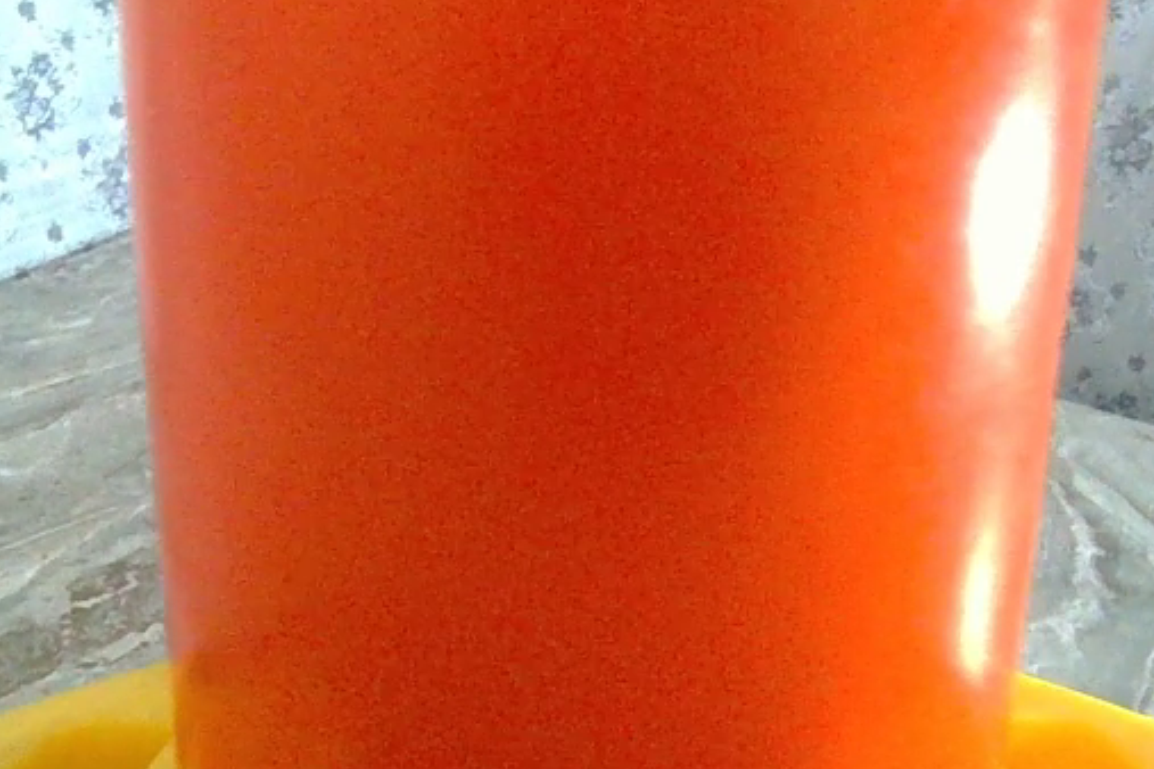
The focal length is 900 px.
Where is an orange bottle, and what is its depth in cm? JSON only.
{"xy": [592, 365], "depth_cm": 4.3}
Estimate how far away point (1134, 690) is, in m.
0.356
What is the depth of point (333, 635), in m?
0.048
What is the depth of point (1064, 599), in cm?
40.0
